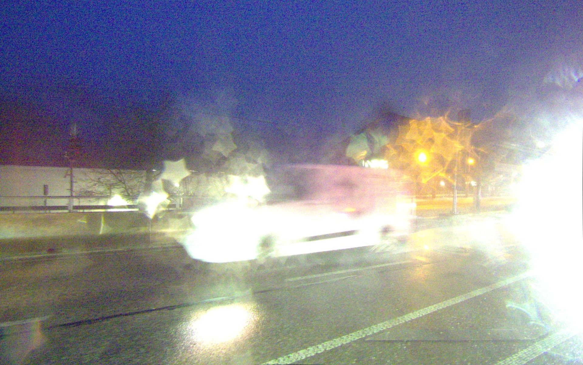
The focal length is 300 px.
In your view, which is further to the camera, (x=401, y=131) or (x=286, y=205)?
(x=401, y=131)

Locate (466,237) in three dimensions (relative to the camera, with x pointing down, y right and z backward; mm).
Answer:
(1442, 4947, -8568)

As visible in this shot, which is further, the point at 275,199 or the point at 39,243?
the point at 39,243

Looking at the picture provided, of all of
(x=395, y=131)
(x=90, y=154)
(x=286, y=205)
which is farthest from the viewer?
(x=395, y=131)

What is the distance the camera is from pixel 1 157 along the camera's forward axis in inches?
1300

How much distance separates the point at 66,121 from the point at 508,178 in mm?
71631

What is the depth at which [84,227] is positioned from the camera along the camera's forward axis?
21.5 ft

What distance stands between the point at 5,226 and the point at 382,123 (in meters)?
24.1

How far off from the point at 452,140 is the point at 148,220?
13453 millimetres

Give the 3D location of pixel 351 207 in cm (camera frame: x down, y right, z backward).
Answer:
(46, 121, -623)

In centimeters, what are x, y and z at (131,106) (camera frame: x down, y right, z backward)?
(-677, -1466, -2710)

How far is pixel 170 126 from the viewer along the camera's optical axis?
31777mm

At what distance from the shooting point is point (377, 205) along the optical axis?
6593 mm

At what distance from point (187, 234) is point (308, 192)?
361cm

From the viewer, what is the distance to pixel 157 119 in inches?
1124

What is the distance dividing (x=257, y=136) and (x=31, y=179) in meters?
28.0

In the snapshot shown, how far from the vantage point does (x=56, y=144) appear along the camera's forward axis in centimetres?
1237

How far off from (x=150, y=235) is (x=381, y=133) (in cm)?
2537

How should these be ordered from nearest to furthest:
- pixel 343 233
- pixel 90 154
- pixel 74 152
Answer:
pixel 343 233 → pixel 74 152 → pixel 90 154

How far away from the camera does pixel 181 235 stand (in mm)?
7446

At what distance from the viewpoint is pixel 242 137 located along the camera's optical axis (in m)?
30.5

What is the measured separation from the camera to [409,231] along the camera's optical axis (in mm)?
7113

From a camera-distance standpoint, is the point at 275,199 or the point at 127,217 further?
the point at 127,217
